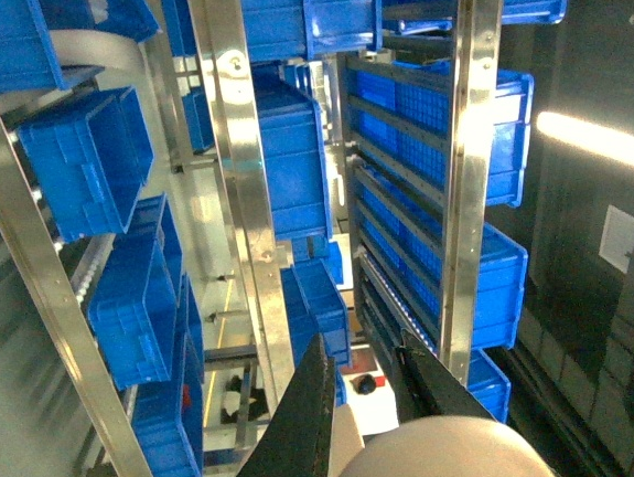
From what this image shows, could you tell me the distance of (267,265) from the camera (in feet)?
3.547

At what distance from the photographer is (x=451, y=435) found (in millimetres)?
67

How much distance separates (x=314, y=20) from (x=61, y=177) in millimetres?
739

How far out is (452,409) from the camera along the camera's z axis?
72mm

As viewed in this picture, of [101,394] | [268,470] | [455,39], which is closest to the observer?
[268,470]

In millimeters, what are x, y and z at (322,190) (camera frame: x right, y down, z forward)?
(18, -153, 1411)

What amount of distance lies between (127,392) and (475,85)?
1412 mm

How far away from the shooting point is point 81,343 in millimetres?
1184

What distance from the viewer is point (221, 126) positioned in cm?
92.4

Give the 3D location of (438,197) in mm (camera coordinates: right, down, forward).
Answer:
(355, -122, 1294)

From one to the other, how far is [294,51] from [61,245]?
2.655 ft

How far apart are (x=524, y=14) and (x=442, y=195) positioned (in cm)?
53.6

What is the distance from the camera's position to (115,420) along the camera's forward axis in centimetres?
129.7

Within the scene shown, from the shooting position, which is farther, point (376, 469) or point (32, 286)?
point (32, 286)

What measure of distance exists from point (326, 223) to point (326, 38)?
56.8 cm

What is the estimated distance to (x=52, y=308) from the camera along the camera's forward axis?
1.124 meters

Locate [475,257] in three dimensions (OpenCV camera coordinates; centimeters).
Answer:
(45.7, 5.5, 126.8)

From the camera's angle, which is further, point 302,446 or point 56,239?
point 56,239

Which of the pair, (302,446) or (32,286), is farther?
(32,286)

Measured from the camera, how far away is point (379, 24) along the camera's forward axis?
121.9 centimetres

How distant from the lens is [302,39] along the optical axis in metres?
1.134

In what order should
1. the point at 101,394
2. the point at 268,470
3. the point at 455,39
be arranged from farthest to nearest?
the point at 101,394
the point at 455,39
the point at 268,470

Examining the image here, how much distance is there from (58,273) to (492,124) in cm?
113.7
